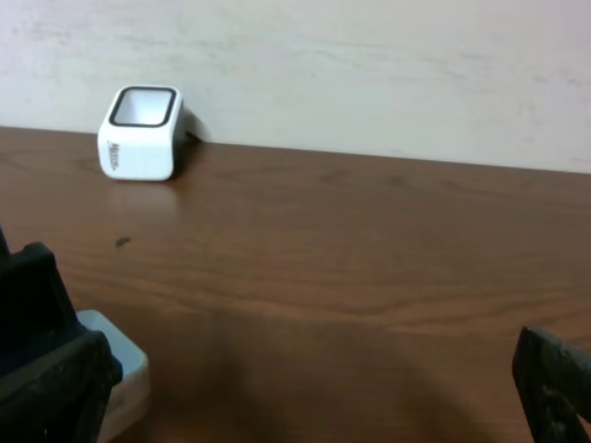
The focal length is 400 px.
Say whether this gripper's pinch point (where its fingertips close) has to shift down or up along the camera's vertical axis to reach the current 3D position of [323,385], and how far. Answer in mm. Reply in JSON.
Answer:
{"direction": "down", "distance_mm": 76}

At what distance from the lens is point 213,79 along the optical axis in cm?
56.6

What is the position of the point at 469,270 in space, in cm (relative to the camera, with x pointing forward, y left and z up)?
(38.1, -16.9, -4.7)

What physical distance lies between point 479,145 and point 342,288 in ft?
1.199

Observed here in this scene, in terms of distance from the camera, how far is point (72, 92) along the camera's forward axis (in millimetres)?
596

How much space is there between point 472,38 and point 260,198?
0.344 meters

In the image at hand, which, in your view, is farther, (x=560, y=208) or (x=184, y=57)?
(x=184, y=57)

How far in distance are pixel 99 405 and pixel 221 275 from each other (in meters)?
0.267

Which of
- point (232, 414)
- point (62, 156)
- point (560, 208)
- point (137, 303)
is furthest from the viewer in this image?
point (62, 156)

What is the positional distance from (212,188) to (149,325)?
22.1cm

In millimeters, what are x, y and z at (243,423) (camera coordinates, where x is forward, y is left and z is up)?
(245, 32, -124)

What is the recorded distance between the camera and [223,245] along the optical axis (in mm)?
398

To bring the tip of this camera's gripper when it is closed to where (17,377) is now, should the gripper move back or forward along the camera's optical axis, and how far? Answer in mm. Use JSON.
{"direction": "back", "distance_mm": 17}

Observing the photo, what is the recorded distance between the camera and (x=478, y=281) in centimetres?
36.8

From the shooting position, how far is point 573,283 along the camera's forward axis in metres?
0.371

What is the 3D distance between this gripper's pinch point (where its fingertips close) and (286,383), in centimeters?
19.0

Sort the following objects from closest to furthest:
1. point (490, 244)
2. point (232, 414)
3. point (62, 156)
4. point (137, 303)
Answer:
1. point (232, 414)
2. point (137, 303)
3. point (490, 244)
4. point (62, 156)

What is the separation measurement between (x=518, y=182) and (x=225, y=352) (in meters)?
0.475

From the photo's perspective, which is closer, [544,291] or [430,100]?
[544,291]

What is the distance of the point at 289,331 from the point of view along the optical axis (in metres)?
0.307

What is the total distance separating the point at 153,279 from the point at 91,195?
7.17 inches

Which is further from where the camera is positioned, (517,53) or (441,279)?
(517,53)

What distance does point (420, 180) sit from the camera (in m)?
0.540

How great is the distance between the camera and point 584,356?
72 millimetres

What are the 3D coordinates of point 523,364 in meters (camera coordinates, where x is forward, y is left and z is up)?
(0.085, -0.049, -0.031)

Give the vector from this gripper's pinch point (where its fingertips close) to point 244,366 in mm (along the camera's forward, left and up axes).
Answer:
(185, 38, -67)

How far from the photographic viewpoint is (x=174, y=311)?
32.0cm
